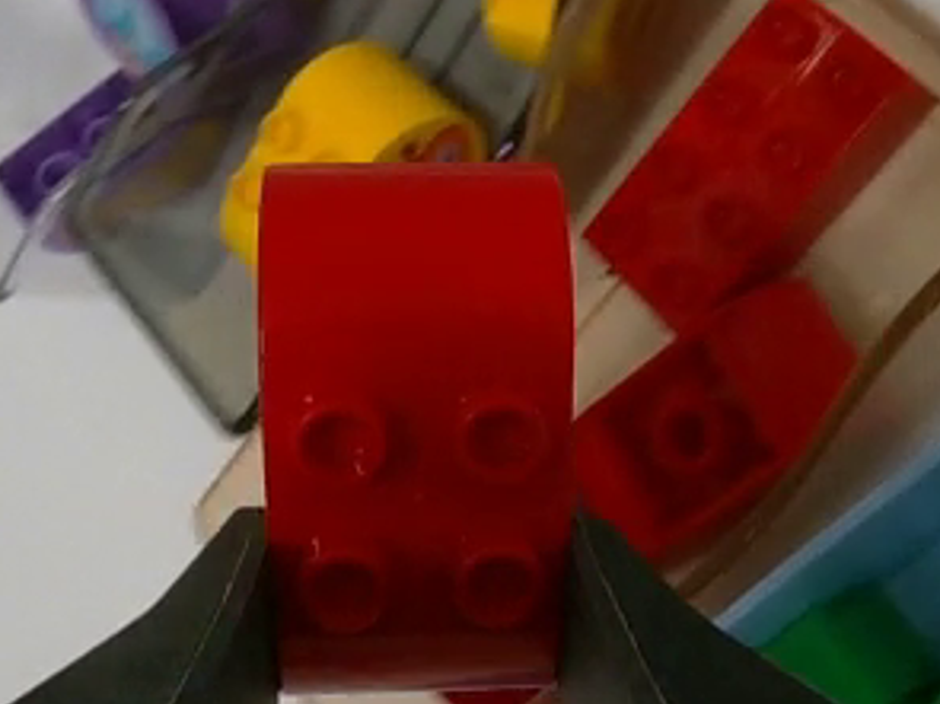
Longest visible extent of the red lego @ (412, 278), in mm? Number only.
54
